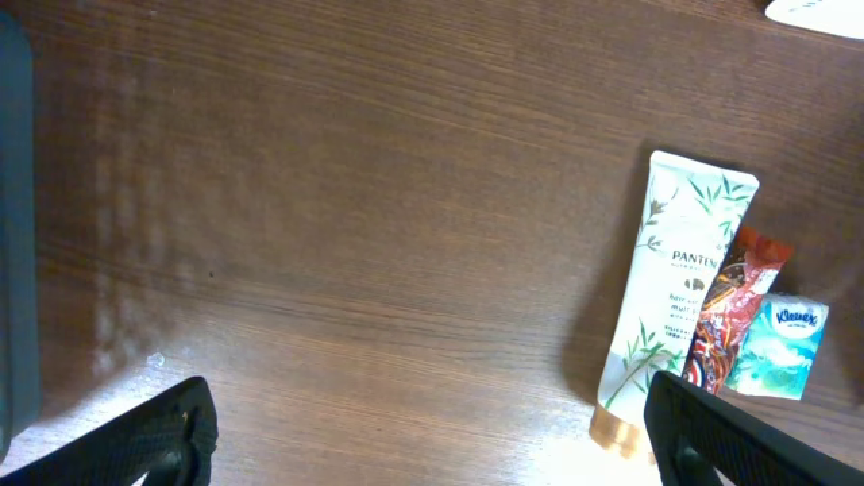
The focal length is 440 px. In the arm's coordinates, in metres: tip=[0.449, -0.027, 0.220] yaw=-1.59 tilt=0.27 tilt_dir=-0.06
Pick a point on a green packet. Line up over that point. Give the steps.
Green packet: at (770, 373)
Spot straight below the gripper: (429, 230)
Error right in the picture ≈ 0.249 m
Error up in the picture ≈ -0.098 m
Picture right, in the arm's axes = (cos(yaw), sin(yaw)) = (cos(-1.59), sin(-1.59)) = (-0.019, -1.000)
Picture up, in the arm's axes = (-sin(yaw), cos(yaw)) = (1.000, -0.019)
Move = error right × picture right + error up × picture up = 0.249 × (-0.019, -1.000) + (-0.098) × (1.000, -0.019) = (-0.103, -0.247) m
Target = tip + move = (0.449, -0.027) + (-0.103, -0.247) = (0.346, -0.274) m
Distance to move = √((-0.103)² + (-0.247)²) = 0.268 m
Lined up already (within 0.02 m)? 0.268 ≥ 0.02, so no
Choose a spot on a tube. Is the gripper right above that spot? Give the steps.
Tube: at (699, 195)
Spot straight below the gripper: (429, 230)
Error right in the picture ≈ 0.184 m
Error up in the picture ≈ 0.030 m
Picture right, in the arm's axes = (cos(yaw), sin(yaw)) = (cos(-1.59), sin(-1.59)) = (-0.019, -1.000)
Picture up, in the arm's axes = (-sin(yaw), cos(yaw)) = (1.000, -0.019)
Move = error right × picture right + error up × picture up = 0.184 × (-0.019, -1.000) + 0.030 × (1.000, -0.019) = (0.027, -0.185) m
Target = tip + move = (0.449, -0.027) + (0.027, -0.185) = (0.476, -0.212) m
Distance to move = √(0.027² + (-0.185)²) = 0.187 m
Lined up (within 0.02 m)? 0.187 ≥ 0.02, so no
